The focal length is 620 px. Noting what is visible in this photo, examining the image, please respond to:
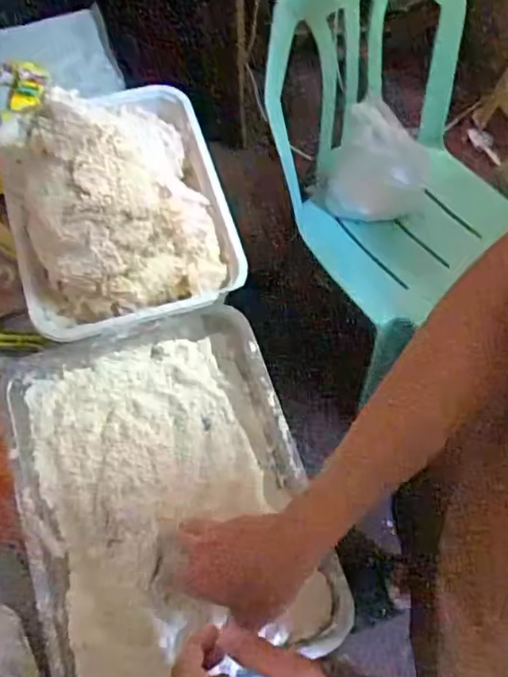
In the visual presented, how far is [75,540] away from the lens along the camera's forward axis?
586 mm

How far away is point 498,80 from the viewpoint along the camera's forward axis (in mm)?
1605

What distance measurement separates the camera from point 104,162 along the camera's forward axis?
0.563 metres

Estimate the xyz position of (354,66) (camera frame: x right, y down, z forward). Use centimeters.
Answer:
(18.0, -48.8, 110.1)

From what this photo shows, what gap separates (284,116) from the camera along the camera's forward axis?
44.42 inches

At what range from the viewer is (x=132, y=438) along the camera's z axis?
0.628 m

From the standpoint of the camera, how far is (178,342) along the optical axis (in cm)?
66.7

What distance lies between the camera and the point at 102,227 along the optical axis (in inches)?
22.87

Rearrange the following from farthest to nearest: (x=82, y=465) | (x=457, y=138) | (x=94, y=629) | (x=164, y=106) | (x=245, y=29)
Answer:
1. (x=457, y=138)
2. (x=245, y=29)
3. (x=164, y=106)
4. (x=82, y=465)
5. (x=94, y=629)

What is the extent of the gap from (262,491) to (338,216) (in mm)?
691

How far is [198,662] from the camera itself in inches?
16.78

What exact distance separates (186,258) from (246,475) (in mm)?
235

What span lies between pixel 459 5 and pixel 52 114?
2.755ft

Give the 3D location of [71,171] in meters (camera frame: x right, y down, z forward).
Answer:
(-0.167, -0.152, 0.560)

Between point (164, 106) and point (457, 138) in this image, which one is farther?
point (457, 138)

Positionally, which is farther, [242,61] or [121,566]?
[242,61]

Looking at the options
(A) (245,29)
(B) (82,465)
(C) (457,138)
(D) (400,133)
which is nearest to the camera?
(B) (82,465)

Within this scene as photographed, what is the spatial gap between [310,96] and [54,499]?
844 millimetres

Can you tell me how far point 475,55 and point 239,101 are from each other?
616 mm

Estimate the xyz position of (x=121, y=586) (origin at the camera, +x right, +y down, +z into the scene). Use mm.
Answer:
(-121, 226, 563)

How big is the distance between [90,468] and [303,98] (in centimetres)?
79.7

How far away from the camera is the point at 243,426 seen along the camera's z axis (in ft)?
2.112
